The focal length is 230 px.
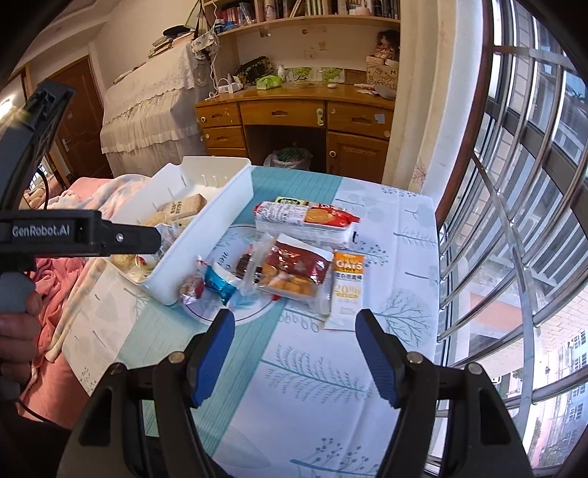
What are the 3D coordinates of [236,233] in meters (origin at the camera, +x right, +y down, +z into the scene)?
(-0.103, -0.036, 0.387)

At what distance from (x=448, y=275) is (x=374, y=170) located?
0.609 metres

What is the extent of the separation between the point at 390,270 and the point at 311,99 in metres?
0.877

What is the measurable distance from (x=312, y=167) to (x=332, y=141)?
496mm

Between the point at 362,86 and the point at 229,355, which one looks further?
the point at 362,86

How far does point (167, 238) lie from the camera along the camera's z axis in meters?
0.290

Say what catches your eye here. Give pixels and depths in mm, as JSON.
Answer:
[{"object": "white bin", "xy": [224, 198], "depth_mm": 347}, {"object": "blue bar", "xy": [219, 283], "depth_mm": 291}, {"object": "long biscuit pack", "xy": [304, 219], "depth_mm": 315}, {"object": "wooden desk", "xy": [294, 114], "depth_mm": 908}, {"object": "dark red pastry bag", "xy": [294, 268], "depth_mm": 278}]

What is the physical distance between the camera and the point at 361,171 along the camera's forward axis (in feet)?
3.317

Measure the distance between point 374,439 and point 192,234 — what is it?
1.170ft

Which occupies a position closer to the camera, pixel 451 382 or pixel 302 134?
pixel 451 382

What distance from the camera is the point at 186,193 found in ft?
1.608

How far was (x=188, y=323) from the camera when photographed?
0.938 feet

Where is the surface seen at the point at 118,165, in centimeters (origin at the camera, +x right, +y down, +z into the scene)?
(-170.6, -86.2, 154.6)

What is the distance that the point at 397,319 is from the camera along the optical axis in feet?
0.873

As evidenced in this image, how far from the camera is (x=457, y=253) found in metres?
0.529

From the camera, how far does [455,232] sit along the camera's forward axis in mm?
591

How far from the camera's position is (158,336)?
10.76 inches

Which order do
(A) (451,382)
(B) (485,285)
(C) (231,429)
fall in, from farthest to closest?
(B) (485,285), (C) (231,429), (A) (451,382)
